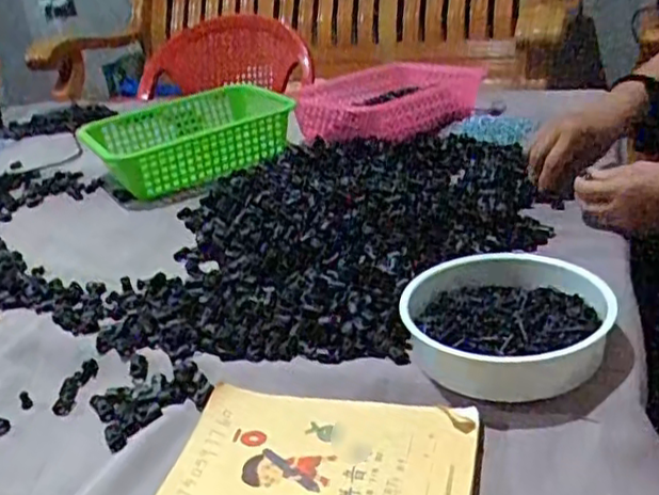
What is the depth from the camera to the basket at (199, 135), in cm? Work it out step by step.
Edge pixels: (102, 162), (295, 105)
True size across the line of sight ~ 31.3 cm
Size in the image = sqrt((295 - 102)**2 + (162 - 105)**2) = 201 px
Focal length ~ 690 px
Distance = focal length * true size / size in the image = 690 * 31.3 / 201 = 107.4 cm
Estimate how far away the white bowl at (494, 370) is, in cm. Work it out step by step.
Edge pixels: (400, 317), (617, 317)
True size across the line of sight ~ 18.0 cm
Size in the image = 617 - 400 = 217 px
Distance = focal length * true size / size in the image = 690 * 18.0 / 217 = 57.2 cm
